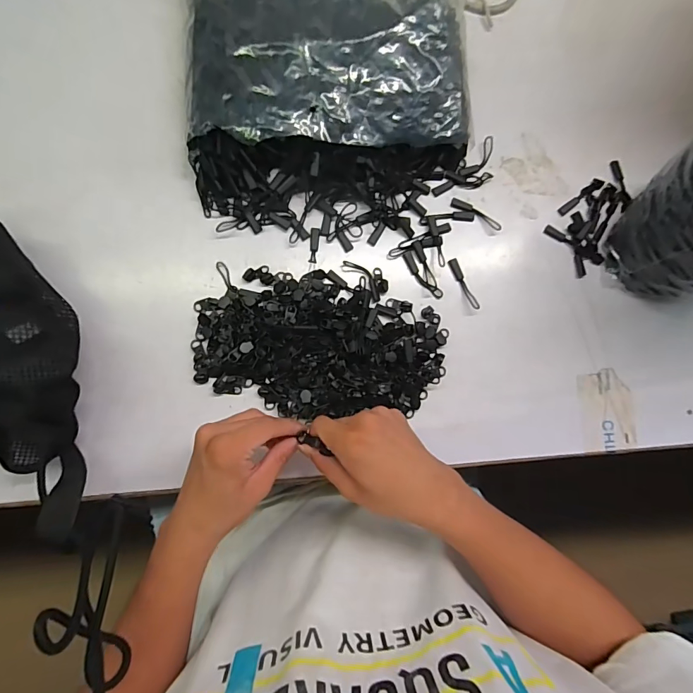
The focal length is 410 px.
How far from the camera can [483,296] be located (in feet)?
1.420

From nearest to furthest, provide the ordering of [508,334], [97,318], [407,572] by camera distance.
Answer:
[407,572] < [97,318] < [508,334]

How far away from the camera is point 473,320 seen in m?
0.430

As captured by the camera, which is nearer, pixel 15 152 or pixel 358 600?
pixel 358 600

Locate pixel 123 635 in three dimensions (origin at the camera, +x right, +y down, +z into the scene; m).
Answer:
(-0.164, 0.212, 0.297)

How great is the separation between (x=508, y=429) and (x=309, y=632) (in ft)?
0.894

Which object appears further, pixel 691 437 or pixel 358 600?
pixel 691 437

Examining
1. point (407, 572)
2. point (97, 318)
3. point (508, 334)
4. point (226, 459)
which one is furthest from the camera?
point (508, 334)

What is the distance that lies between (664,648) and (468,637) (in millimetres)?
141

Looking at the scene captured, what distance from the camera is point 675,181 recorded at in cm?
36.9

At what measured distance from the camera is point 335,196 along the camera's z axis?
42.2 cm

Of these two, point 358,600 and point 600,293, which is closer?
point 358,600

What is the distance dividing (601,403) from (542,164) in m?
0.273

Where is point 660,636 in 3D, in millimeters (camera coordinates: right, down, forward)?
(218, 201, 281)

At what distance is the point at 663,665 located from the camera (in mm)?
264

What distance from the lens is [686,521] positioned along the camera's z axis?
4.672ft

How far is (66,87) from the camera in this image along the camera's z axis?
0.410 meters

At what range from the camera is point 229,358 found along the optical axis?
0.394m

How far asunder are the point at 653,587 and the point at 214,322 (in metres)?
1.945

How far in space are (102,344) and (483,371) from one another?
0.380 m

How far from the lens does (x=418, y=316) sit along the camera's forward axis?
0.423 metres

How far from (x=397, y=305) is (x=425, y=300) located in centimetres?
3.2

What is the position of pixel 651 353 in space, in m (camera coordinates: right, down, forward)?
(0.344, 0.008, 0.457)
